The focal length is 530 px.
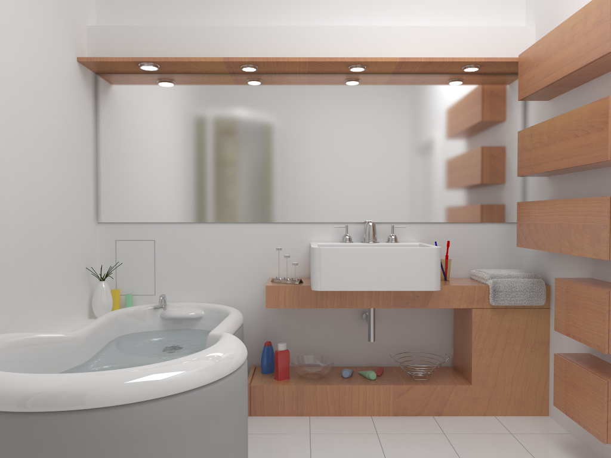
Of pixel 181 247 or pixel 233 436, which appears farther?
pixel 181 247

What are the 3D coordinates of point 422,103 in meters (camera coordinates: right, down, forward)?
(0.70, -0.75, 3.16)

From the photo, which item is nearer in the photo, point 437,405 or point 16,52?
point 16,52

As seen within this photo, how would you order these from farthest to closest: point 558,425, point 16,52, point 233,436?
point 558,425
point 16,52
point 233,436

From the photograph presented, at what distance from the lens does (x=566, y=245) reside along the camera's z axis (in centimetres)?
233

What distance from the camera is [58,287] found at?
2674 millimetres

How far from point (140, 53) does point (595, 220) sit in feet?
8.15

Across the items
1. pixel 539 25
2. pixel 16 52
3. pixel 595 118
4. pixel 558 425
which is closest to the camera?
pixel 595 118

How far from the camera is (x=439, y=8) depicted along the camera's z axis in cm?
316

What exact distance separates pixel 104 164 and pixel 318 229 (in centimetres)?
133

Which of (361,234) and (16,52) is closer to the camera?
(16,52)

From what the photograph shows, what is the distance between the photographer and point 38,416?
135 centimetres

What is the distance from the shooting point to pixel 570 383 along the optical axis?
230 cm

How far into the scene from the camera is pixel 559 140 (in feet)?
7.87

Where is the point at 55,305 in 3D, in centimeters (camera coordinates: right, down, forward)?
(-125, 38, 264)

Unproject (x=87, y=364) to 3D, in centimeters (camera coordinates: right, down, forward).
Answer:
(-95, 59, 230)

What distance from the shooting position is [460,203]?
10.4 ft

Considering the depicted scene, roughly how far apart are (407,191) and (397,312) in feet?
2.41

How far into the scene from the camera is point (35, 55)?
8.02 ft

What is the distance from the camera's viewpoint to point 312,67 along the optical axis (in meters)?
3.01

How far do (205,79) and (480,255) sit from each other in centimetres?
196

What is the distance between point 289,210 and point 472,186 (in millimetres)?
1104

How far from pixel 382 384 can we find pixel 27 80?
2.30 meters
